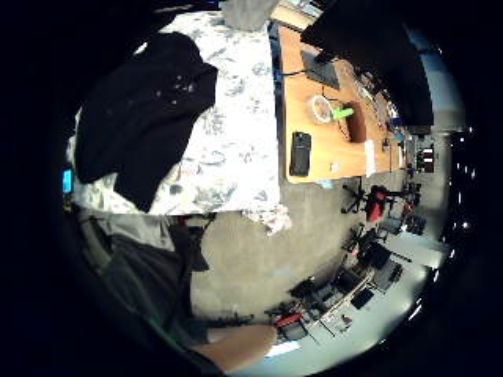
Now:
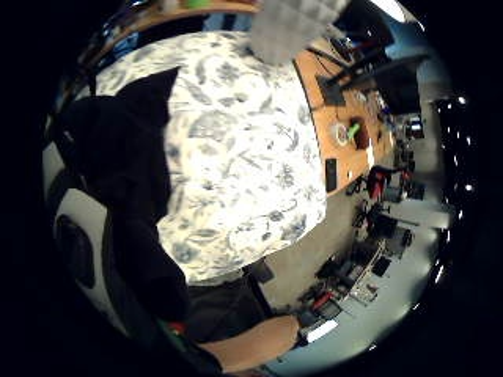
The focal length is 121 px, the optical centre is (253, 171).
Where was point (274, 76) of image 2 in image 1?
[237, 37]
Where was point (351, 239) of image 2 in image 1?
[337, 263]
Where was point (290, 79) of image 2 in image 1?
[255, 40]
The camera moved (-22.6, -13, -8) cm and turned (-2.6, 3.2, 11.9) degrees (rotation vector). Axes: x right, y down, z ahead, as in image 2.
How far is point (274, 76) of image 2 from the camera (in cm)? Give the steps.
Same point in image 1: (237, 37)
Lens distortion: too large to triangulate
Depth by eye ≈ 31.3 cm
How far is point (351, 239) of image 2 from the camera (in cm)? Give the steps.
Same point in image 1: (337, 263)
Lens distortion: too large to triangulate
Depth by eye ≈ 179.3 cm
